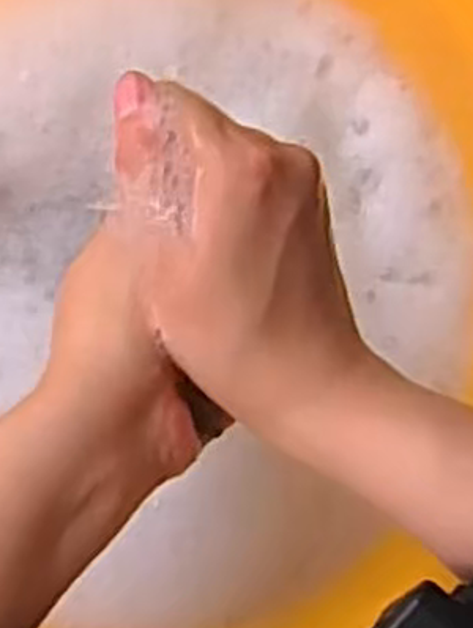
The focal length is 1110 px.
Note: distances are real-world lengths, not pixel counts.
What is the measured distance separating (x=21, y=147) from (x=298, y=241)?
185 mm

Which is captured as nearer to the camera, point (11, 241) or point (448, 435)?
point (448, 435)

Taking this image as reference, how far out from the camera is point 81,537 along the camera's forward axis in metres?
0.356

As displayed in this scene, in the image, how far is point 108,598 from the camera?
0.498 meters

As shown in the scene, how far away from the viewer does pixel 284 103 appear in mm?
544

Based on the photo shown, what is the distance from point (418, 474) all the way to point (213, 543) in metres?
0.184

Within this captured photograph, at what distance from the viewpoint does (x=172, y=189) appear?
35.9 cm

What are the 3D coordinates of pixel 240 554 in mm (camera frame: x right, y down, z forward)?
(2, 113, 514)

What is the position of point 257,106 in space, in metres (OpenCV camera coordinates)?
(0.009, -0.098, 0.542)

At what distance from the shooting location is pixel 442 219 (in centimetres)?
54.7

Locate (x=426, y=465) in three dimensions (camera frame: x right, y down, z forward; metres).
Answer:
(0.059, 0.048, 0.350)

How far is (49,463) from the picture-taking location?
340 millimetres

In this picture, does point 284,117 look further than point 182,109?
Yes

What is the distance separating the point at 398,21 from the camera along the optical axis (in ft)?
1.651

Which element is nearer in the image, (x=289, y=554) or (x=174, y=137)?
(x=174, y=137)

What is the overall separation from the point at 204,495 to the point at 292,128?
18.1cm

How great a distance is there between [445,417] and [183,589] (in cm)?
20.2

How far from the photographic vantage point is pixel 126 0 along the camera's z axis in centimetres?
50.7

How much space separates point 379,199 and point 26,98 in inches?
6.93

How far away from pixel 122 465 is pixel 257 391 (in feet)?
0.168

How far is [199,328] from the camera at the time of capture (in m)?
0.361
